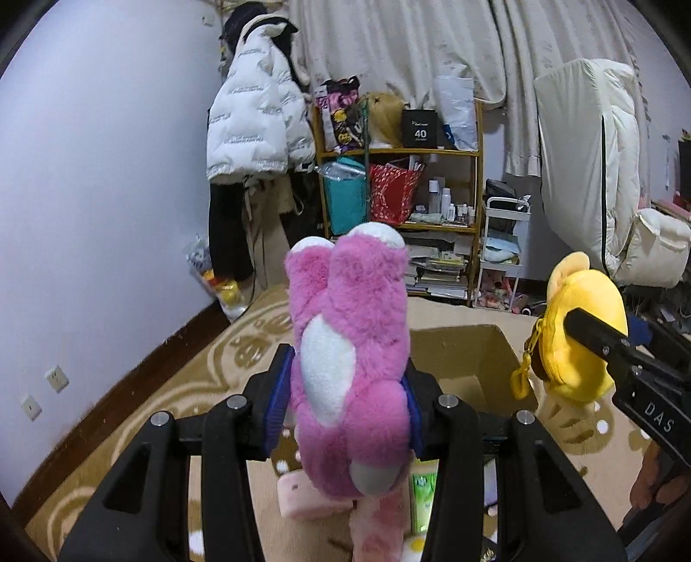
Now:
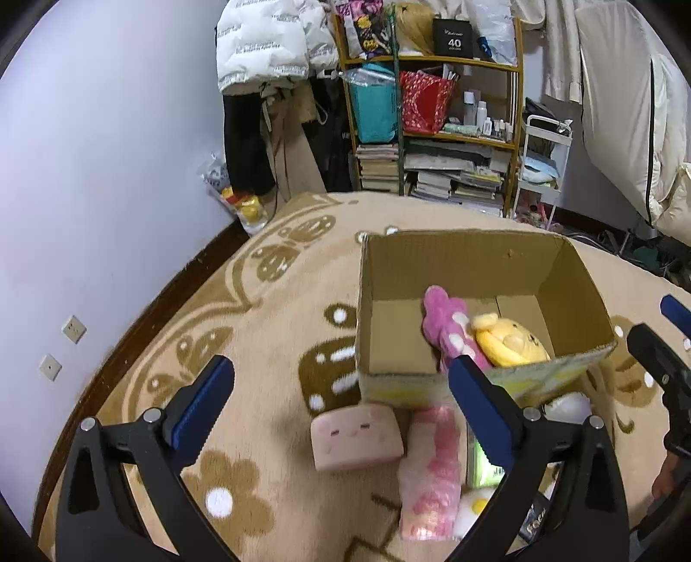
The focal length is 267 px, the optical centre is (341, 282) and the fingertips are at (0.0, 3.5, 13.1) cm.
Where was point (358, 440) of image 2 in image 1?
[315, 493]
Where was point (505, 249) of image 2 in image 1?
[438, 342]
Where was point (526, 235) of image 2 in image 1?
[454, 331]
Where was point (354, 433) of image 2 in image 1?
[311, 488]
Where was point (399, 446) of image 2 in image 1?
[348, 499]
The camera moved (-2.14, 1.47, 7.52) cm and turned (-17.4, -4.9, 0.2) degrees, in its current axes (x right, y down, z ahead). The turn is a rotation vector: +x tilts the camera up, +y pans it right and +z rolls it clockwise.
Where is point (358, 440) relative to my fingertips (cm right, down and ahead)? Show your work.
Match in image 1: (315, 493)
Lens distortion: too large to triangulate
Depth ≈ 18.8 cm
Right of the camera ≈ 1.3 cm
Down from the camera ≈ 12.7 cm
From the fingertips = (right, down, depth) - fingertips = (1.3, 12.7, 18.8) - (0.0, 3.5, 13.1) = (1.3, 9.2, 5.7) cm
Would the fingertips close on that exact spot? no
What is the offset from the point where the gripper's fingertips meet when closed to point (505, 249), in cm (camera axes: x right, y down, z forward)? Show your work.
Match in image 1: (438, 342)
Lens distortion: too large to triangulate
Depth ≈ 24.7 cm
Right of the camera ≈ 17.6 cm
Down from the camera ≈ -3.5 cm
From the fingertips = (right, down, depth) - fingertips = (17.6, -3.5, 24.7) - (0.0, 3.5, 13.1) = (17.6, -7.0, 11.6) cm
Would the fingertips close on that exact spot? no
